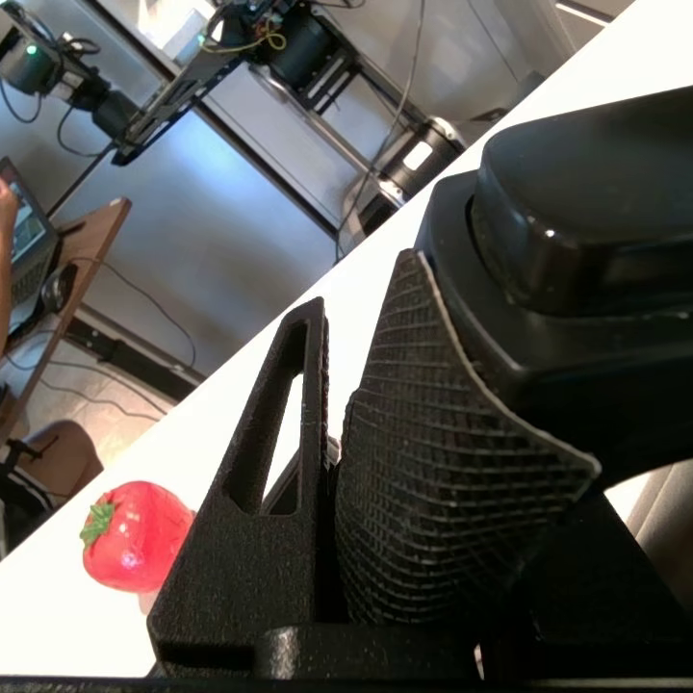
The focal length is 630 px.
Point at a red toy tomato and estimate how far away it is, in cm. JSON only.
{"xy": [136, 526], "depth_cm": 41.9}
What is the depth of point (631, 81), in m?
0.407
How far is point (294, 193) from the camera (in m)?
1.659
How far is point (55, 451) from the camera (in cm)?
127.5
